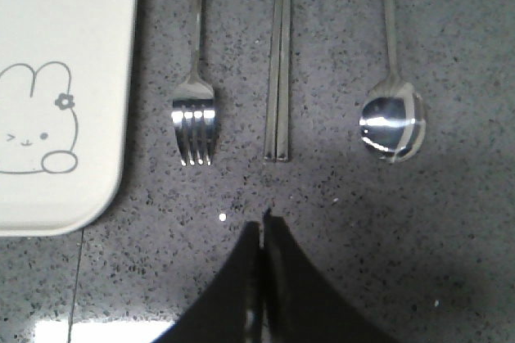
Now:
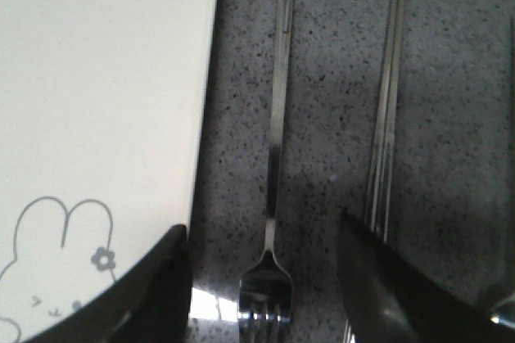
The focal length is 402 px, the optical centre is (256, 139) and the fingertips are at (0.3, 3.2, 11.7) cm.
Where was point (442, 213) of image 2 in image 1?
[333, 42]
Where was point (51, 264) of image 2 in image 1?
[22, 109]
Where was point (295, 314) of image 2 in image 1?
[222, 124]
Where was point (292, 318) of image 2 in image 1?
[219, 124]
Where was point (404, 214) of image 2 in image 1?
[303, 47]
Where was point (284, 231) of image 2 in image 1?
[210, 69]
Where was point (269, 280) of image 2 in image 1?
[197, 96]
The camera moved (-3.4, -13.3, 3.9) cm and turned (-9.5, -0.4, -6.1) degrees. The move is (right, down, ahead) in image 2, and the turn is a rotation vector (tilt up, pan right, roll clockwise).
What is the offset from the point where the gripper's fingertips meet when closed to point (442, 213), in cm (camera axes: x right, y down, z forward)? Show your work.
Same point in image 1: (333, 42)
Lens distortion: small
Corrected for the turn = (333, 42) rotated by (9.5, 0.4, 6.1) degrees = (354, -23)
Parallax in y = -23 − 213 = -236 px
Pixels from centre = -23 − 139 = -162 px
Depth = (focal length × move down − pixels from centre × move ahead) / parallax = (402 × (-13.3) − (-162) × 3.9) / (-236) = (-5346.6 − (-631.8)) / (-236) = -4714.8 / (-236) = 20.0 cm
Right of the camera ≈ 9.1 cm
Down from the camera ≈ 3.6 cm
Offset = (right, down, depth) − fingertips = (9.1, 3.6, 20.0) − (0.3, 3.2, 11.7) = (8.8, 0.4, 8.3) cm
If I closed now, would that point be between the fingertips? no
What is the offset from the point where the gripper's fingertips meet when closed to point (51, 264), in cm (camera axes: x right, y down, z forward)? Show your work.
Same point in image 1: (22, 109)
Lens distortion: small
Corrected for the turn = (22, 109) rotated by (9.5, 0.4, 6.1) degrees = (27, 15)
Parallax in y = 15 − 264 = -249 px
Pixels from centre = 15 − 139 = -124 px
Depth = (focal length × move down − pixels from centre × move ahead) / parallax = (402 × (-13.3) − (-124) × 3.9) / (-249) = (-5346.6 − (-483.6)) / (-249) = -4863 / (-249) = 19.5 cm
Right of the camera = (x − centre x) × depth / focal length = (51 − 256) × 19.5 / 402 = -9.9 cm
Down from the camera = (y − centre y) × depth / focal length = (264 − 139) × 19.5 / 402 = 6.1 cm
Offset = (right, down, depth) − fingertips = (-9.9, 6.1, 19.5) − (0.3, 3.2, 11.7) = (-10.2, 2.9, 7.8) cm
If I closed now, would that point be between the fingertips? no
